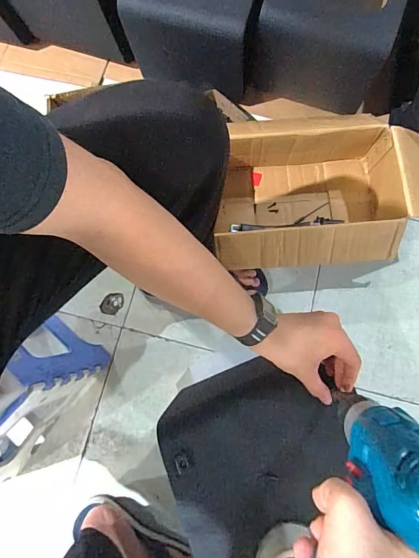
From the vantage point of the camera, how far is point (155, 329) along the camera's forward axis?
0.827 meters

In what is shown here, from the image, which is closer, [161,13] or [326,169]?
[161,13]

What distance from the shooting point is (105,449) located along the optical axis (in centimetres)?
82.2

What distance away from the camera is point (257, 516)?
1.515 ft

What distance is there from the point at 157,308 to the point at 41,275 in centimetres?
44.1

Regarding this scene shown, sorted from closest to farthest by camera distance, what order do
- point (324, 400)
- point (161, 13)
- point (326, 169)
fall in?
point (324, 400)
point (161, 13)
point (326, 169)

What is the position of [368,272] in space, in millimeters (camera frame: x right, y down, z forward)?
(367, -29, 790)

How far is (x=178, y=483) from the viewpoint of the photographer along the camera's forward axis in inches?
19.71

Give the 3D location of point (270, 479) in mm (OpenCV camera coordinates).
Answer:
(77, 228, 467)

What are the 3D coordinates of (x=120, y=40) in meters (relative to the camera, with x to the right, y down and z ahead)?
(-0.218, -0.604, 0.808)

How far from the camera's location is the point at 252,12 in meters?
0.640

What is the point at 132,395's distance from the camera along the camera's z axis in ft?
2.706

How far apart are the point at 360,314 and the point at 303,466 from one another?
0.420m

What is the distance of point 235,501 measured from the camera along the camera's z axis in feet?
1.559

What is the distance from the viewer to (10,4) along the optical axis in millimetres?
788

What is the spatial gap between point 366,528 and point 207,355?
0.585 metres

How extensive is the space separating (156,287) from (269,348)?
0.155 meters

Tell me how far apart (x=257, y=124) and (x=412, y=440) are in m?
0.681

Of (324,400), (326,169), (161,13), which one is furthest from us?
(326,169)

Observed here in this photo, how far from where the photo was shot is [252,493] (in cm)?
47.1

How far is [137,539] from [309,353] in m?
0.574
